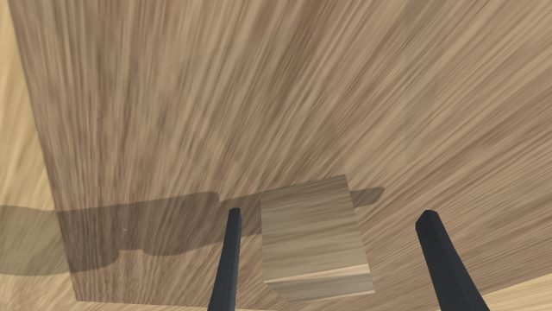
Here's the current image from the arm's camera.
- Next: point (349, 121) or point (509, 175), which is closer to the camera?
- Point (349, 121).
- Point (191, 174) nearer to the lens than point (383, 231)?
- Yes.
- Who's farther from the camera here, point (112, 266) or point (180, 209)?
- Point (112, 266).
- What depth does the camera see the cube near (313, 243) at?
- 11.0cm.
